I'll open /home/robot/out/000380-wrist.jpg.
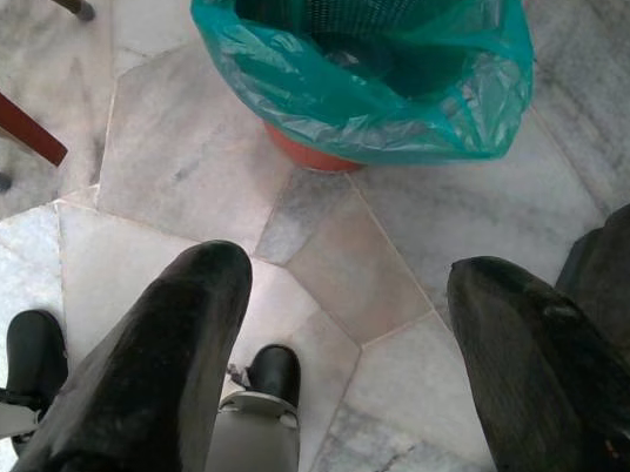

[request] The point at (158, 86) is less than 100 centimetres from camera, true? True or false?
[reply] true
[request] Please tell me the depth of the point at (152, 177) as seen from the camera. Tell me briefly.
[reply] The camera is 66.1 centimetres from the point at (152, 177).
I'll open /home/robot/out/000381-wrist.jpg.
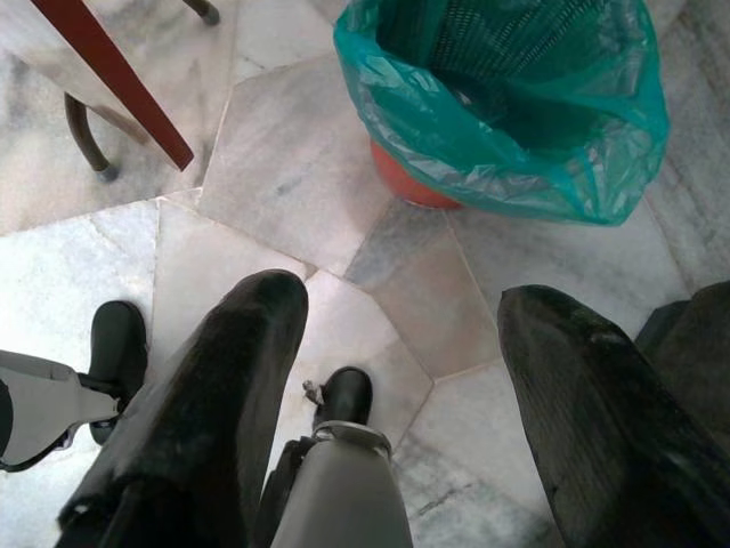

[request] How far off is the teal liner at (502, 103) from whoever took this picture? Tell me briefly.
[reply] Around 61.0 centimetres.
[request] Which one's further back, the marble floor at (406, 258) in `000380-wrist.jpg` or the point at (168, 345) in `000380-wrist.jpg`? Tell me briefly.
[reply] Farther: the marble floor at (406, 258) in `000380-wrist.jpg`
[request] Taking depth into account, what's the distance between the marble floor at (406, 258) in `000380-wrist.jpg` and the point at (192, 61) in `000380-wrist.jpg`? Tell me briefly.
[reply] It's about 42.0 centimetres.
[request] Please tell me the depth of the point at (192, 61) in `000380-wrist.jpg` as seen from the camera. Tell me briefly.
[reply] Depth: 68.5 centimetres.
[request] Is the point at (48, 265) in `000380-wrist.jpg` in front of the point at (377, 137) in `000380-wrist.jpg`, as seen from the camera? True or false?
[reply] false
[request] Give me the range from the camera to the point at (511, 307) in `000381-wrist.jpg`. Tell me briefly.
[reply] I'd estimate 9.6 centimetres.
